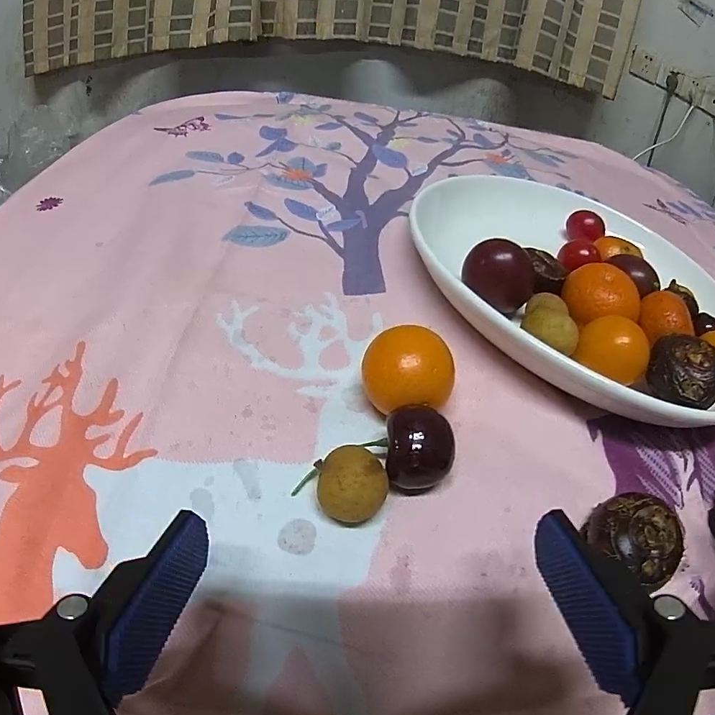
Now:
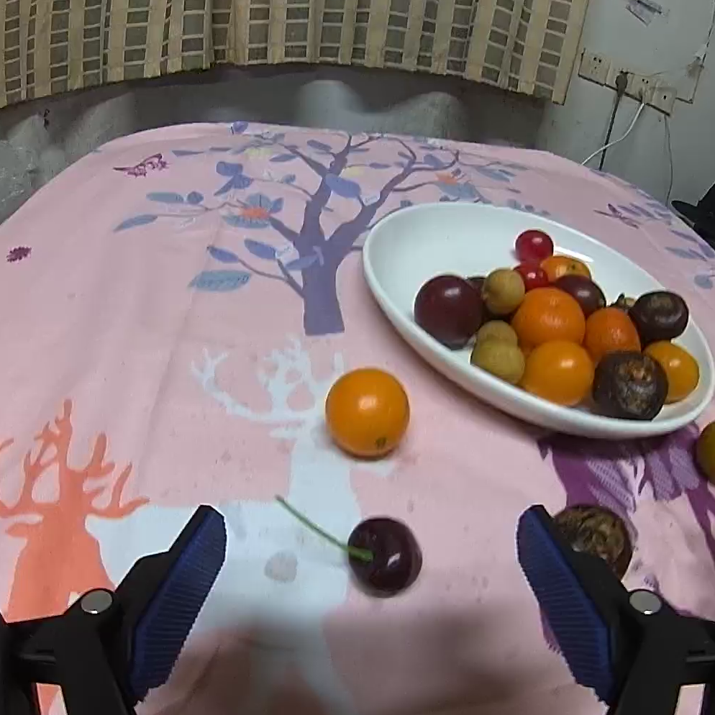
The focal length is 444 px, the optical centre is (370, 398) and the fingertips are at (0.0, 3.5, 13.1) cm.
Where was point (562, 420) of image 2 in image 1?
[617, 399]
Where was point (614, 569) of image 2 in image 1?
[657, 568]
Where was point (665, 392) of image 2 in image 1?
out of view
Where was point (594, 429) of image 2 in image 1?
[649, 411]
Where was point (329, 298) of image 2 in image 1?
[371, 259]
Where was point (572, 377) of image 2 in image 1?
[627, 355]
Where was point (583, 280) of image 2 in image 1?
[637, 260]
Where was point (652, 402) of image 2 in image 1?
[708, 389]
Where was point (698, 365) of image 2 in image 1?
out of view
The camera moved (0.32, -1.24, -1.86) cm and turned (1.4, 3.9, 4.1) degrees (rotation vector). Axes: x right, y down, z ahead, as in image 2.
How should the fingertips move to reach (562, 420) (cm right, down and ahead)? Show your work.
Same point in image 1: (617, 399)
Lens distortion: too large to triangulate
Depth by eye ≈ 18.6 cm
Right of the camera ≈ 8.7 cm
Down from the camera ≈ 1.0 cm
From the fingertips = (right, down, depth) - fingertips = (8.7, 1.0, 18.6) - (0.0, 3.5, 13.1) = (8.7, -2.5, 5.5) cm
If I closed now, would that point be between the fingertips? no
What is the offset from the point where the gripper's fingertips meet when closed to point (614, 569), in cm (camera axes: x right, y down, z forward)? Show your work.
Same point in image 1: (657, 568)
Lens distortion: too large to triangulate
Depth by eye ≈ 15.2 cm
Right of the camera ≈ 10.0 cm
Down from the camera ≈ 7.0 cm
From the fingertips = (right, down, depth) - fingertips = (10.0, 7.0, 15.2) - (0.0, 3.5, 13.1) = (10.0, 3.5, 2.1) cm
If I closed now, would that point be between the fingertips? no
